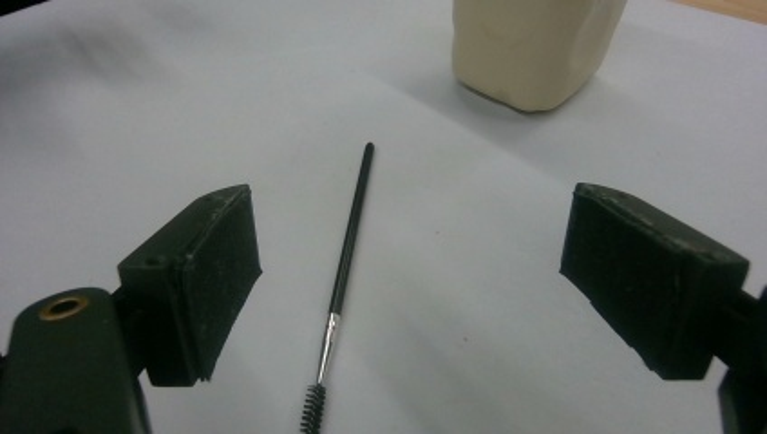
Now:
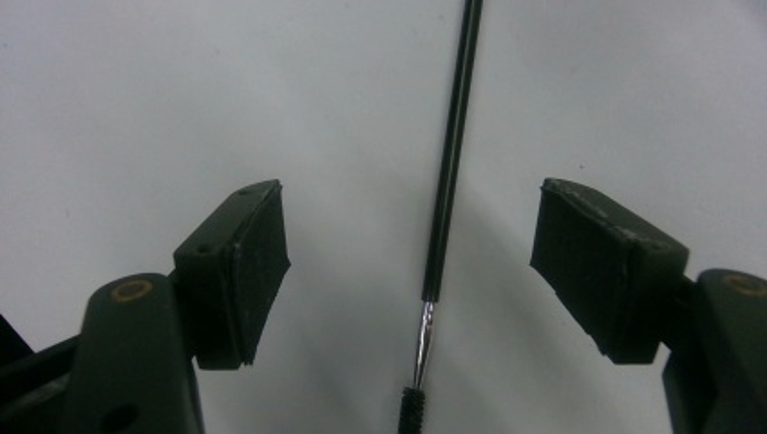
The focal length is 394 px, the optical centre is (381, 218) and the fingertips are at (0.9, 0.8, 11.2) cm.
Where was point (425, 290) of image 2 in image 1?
[332, 304]
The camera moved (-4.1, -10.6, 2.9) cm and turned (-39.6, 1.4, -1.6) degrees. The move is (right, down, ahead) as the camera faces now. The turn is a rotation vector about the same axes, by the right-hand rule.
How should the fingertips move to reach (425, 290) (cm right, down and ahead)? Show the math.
Match in image 1: (332, 304)
Lens distortion: small
Corrected for the turn = (332, 304) rotated by (39.6, -1.4, 1.6) degrees = (318, 13)
Shift in y = 13 - 290 = -277 px
Pixels from centre = 13 - 218 = -205 px
Depth = (focal length * move down - pixels from centre * move ahead) / shift = (394 * (-10.6) - (-205) * 2.9) / (-277) = (-4176.4 - (-594.5)) / (-277) = -3581.9 / (-277) = 12.9 cm
Right of the camera = (x - centre x) * depth / focal length = (425 - 381) * 12.9 / 394 = 1.4 cm
Down from the camera = (y - centre y) * depth / focal length = (290 - 218) * 12.9 / 394 = 2.4 cm
Offset = (right, down, depth) - fingertips = (1.4, 2.4, 12.9) - (0.9, 0.8, 11.2) = (0.5, 1.6, 1.7) cm
Is that point where the fingertips would close? no
